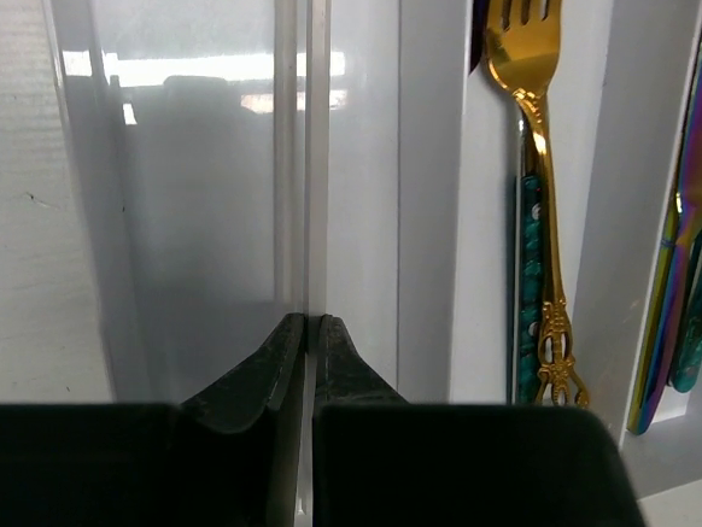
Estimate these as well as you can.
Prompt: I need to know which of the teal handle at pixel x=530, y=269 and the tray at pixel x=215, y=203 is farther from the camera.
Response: teal handle

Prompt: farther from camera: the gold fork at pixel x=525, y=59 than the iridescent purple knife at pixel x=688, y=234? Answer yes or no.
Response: No

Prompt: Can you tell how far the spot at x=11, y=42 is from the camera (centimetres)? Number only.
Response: 11.8

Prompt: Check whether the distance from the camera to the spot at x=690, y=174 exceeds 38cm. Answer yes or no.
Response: No

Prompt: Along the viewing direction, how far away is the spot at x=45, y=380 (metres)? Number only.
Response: 0.144

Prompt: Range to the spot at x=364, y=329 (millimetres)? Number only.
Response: 172

